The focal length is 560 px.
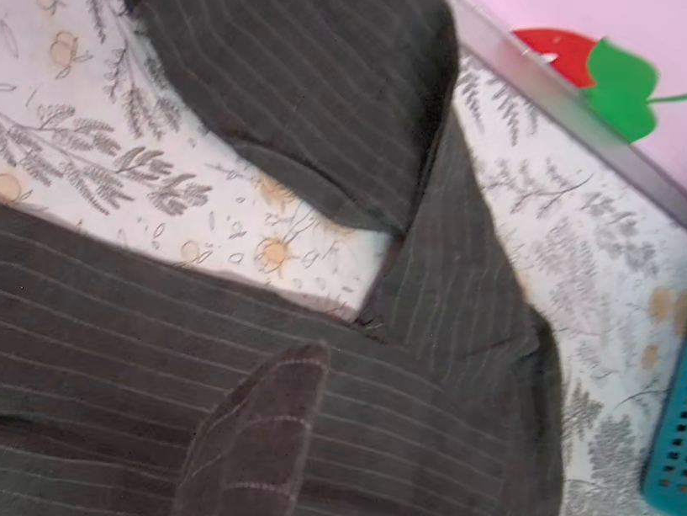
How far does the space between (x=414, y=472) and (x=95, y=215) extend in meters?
0.239

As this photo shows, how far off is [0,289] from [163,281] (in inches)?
2.96

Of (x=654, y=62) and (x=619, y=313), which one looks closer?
(x=654, y=62)

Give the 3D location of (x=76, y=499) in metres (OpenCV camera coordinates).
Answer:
(-0.121, 0.103, 0.228)

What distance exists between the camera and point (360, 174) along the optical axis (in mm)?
326

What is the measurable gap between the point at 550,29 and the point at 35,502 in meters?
0.409

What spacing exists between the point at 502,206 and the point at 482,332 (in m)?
0.083

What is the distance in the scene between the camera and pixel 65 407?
22.5cm

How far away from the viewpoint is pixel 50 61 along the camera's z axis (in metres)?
0.235

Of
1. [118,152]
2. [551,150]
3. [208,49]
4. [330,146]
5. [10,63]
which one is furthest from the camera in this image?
[551,150]

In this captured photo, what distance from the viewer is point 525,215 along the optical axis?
16.74 inches

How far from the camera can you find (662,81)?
459 millimetres

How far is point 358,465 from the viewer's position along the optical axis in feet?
1.078

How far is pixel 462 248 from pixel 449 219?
1.8 cm

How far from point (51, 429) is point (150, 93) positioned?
6.03 inches

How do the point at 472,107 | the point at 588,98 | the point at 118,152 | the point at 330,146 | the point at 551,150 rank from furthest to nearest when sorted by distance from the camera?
the point at 588,98 > the point at 551,150 > the point at 472,107 > the point at 330,146 > the point at 118,152

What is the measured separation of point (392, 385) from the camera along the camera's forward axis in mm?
342

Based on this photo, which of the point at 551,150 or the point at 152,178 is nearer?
the point at 152,178

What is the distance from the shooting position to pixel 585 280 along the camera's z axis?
0.466m

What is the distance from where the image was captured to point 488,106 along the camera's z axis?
1.320 ft

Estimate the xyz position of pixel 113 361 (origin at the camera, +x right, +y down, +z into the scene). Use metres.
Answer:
(-0.107, 0.044, 0.243)

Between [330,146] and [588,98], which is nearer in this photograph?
[330,146]

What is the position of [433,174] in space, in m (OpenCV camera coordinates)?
(0.044, -0.039, 0.338)
